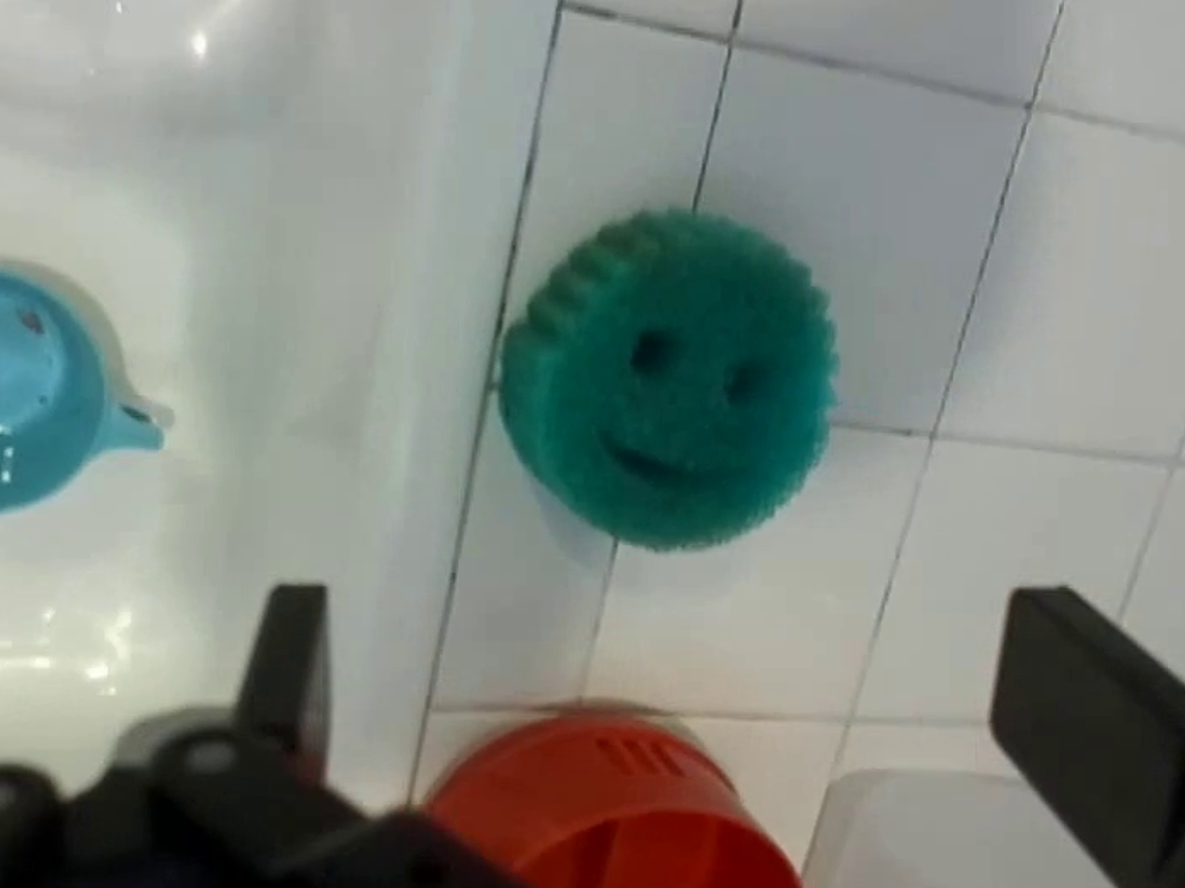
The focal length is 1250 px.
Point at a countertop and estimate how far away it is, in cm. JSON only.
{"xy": [1112, 319], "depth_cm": 43.5}
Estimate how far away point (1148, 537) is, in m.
0.470
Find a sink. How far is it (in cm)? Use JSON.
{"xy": [23, 662], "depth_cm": 57.8}
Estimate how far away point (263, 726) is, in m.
0.125
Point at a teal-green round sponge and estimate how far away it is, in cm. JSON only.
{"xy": [677, 380], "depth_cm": 35.5}
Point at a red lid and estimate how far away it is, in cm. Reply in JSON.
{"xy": [583, 798], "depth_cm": 37.2}
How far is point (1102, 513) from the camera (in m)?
0.461
